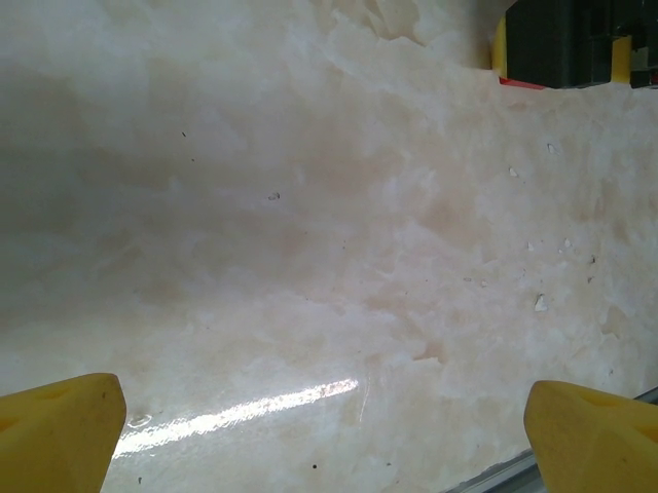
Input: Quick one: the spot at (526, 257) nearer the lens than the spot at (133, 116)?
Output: No
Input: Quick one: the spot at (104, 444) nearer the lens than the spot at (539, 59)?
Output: Yes
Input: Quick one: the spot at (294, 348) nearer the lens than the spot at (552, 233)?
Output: Yes
